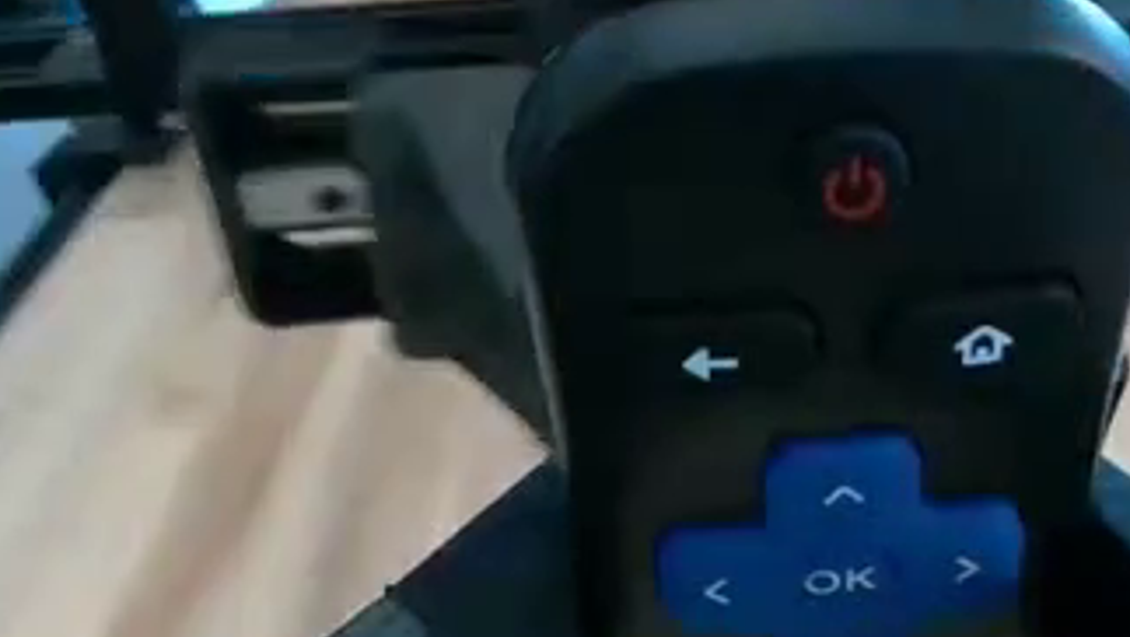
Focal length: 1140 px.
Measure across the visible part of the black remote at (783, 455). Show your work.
Physical span: about 3.9 cm
Endpoints: (561, 455), (1096, 455)
Apparent span = 1096 - 561 = 535 px
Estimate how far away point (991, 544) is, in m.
0.088
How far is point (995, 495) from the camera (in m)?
0.086
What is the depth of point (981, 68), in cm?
6.9
